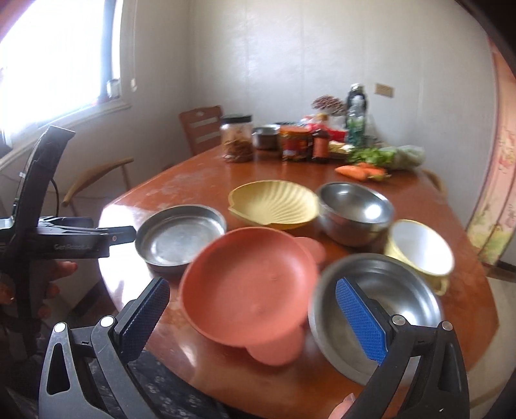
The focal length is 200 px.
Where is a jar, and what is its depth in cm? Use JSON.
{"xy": [235, 127], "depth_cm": 50.6}
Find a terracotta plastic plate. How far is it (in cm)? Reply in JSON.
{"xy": [246, 291], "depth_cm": 20.6}
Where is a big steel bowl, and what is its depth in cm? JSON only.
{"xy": [353, 213], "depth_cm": 27.9}
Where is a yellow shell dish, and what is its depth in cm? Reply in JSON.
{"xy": [276, 204], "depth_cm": 35.3}
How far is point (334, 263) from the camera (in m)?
0.18
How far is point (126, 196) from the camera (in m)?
0.42
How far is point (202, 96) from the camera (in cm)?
132.7
